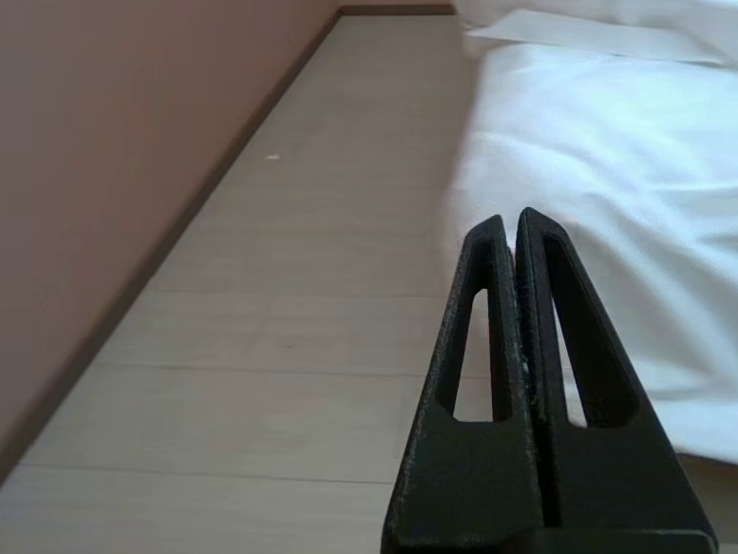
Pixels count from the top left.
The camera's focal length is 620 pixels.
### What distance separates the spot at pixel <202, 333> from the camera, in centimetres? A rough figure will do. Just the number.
119

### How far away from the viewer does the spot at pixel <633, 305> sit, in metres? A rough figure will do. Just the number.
0.47

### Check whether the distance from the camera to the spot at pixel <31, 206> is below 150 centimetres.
Yes

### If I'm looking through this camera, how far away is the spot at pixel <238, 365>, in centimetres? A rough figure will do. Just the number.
111

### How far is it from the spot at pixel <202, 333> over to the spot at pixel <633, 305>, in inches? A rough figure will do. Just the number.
35

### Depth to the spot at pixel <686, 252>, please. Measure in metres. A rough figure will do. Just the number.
0.43

